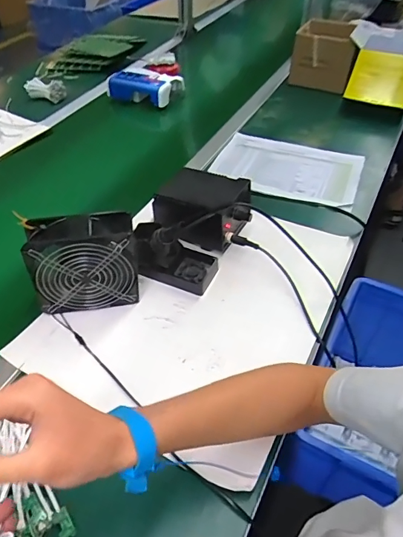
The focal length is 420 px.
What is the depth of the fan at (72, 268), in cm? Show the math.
Endpoints: (21, 255), (137, 255)
Physical size ≈ 17.2 cm
Size in the image = 137 - 21 = 116 px
Distance from the camera = focal length × physical size / size in the image = 420 × 17.2 / 116 = 62.3 cm
